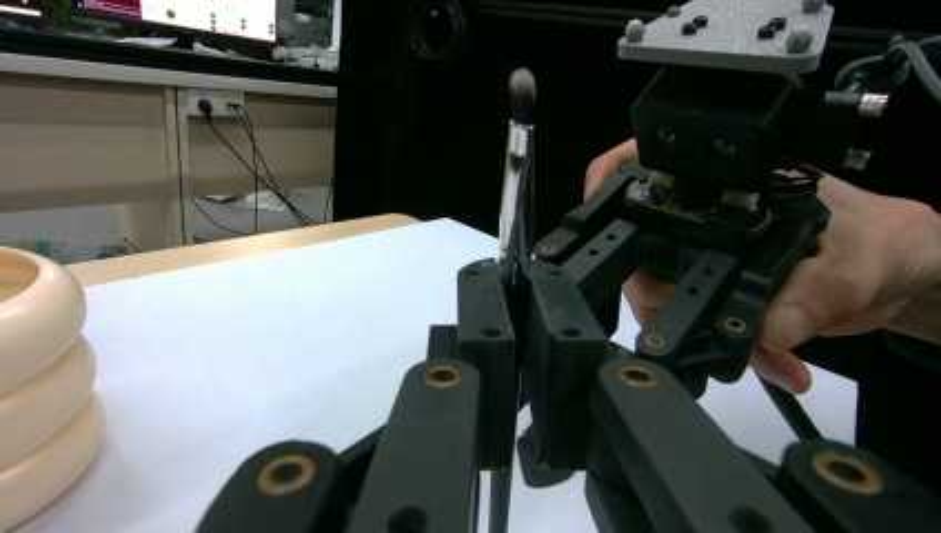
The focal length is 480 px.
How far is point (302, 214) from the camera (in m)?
1.913
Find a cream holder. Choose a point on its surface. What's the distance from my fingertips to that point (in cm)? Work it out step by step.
Where the fingertips would meet: at (514, 294), depth ≈ 11.2 cm
Cream holder: at (49, 403), depth ≈ 19.5 cm
Forward = object depth - fingertip depth = 19.5 - 11.2 = 8.3 cm
Right of the fingertips ≈ -18.2 cm
Down from the fingertips ≈ 5.0 cm
Distance = √(forward² + right² + down²) = √(8.3² + (-18.2)² + 5.0²) = 20.6 cm
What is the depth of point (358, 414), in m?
0.299
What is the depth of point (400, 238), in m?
0.599
